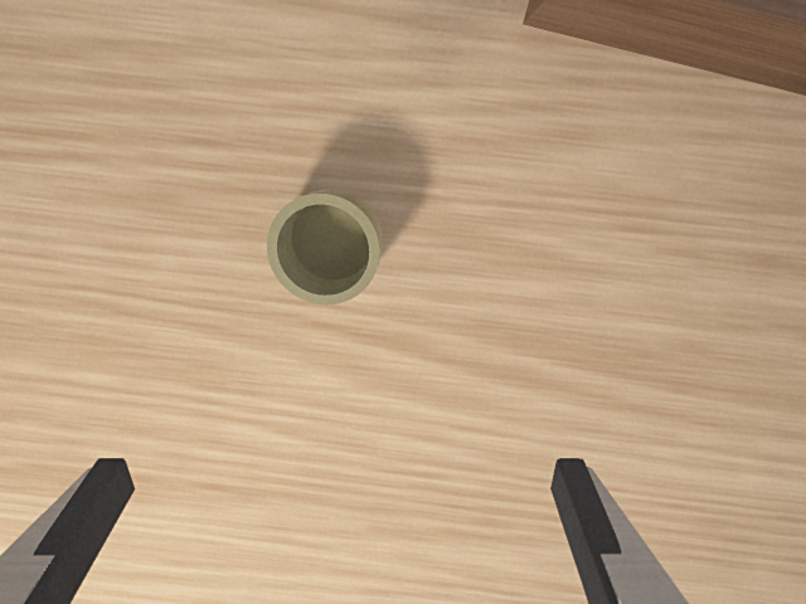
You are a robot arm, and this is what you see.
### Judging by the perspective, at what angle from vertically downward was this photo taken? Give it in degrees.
19

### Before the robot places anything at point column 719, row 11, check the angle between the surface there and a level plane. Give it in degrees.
90

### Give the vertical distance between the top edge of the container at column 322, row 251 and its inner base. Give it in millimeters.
15

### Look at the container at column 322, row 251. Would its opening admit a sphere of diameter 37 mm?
No

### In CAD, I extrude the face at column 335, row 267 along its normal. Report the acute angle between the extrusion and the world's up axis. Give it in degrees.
0

